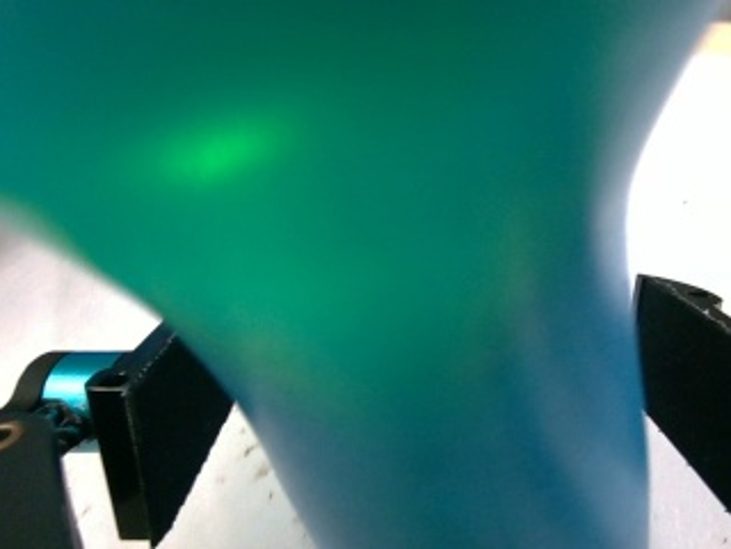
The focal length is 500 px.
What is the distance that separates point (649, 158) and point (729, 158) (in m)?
0.03

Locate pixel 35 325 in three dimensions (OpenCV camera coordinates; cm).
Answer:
(-17.7, 2.8, 27.0)

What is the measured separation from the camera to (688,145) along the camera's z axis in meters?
0.23

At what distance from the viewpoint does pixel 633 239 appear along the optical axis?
7.70 inches

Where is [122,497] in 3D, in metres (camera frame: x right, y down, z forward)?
(-0.034, 0.031, 0.069)

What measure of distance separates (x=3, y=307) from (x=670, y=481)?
33.7 centimetres

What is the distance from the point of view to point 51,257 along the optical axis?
1.063ft

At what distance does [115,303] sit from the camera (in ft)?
0.87

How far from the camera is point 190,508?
16.4 centimetres

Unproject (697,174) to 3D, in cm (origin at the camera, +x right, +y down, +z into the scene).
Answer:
(14.7, -4.4, 21.3)

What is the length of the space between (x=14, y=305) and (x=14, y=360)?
0.180 ft

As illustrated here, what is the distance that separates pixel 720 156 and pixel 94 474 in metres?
0.29

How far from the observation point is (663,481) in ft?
0.38

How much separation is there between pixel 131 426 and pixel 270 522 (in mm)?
102

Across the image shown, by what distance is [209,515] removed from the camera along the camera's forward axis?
16.0 centimetres

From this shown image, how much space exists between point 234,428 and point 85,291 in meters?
0.15

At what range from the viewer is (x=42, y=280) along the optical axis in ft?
1.00

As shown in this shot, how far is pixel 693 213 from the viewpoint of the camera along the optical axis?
19.7 cm
